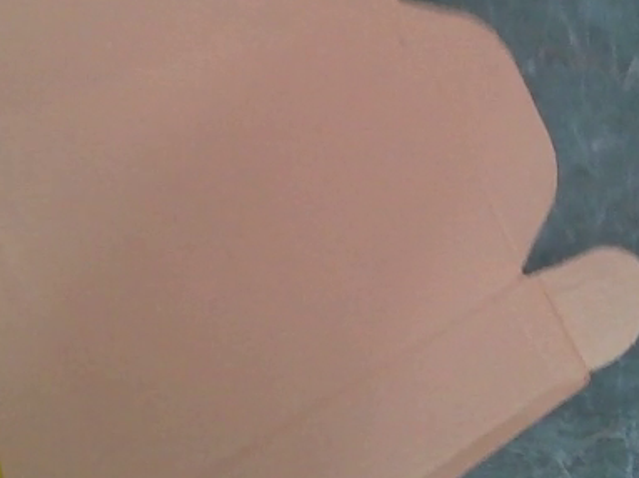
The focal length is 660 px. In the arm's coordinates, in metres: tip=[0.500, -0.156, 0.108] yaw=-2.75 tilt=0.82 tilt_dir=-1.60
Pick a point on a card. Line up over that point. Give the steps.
Card: pixel (202, 212)
Going straight down, the gripper lands at: (191, 414)
Error right in the image ≈ 0.001 m
Error up in the image ≈ 0.054 m
Image right, in the arm's axes = (cos(yaw), sin(yaw)) = (cos(-2.75), sin(-2.75)) = (-0.924, -0.382)
Image up, in the arm's axes = (-sin(yaw), cos(yaw)) = (0.382, -0.924)
Move = error right · image right + error up · image up = 0.001 · (-0.924, -0.382) + 0.054 · (0.382, -0.924) = (0.020, -0.050) m
Target = tip + move = (0.500, -0.156) + (0.020, -0.050) = (0.520, -0.206) m
Distance to move = √(0.020² + (-0.050)²) = 0.054 m
Lined up before moving (within 0.02 m)? 0.054 ≥ 0.02, so no
